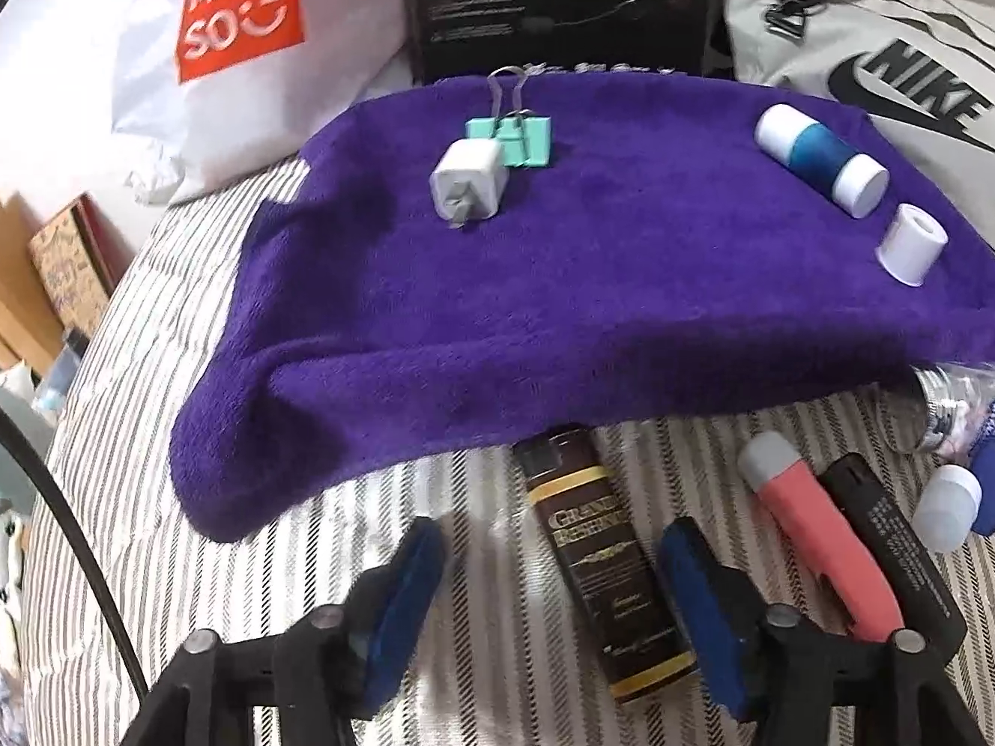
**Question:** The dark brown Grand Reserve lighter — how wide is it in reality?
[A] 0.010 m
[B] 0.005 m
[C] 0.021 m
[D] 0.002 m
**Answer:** [C] 0.021 m

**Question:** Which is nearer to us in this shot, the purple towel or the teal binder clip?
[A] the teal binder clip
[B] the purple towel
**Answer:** [B] the purple towel

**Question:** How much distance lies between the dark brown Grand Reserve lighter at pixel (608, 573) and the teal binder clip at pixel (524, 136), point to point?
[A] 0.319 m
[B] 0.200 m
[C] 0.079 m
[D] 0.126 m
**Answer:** [B] 0.200 m

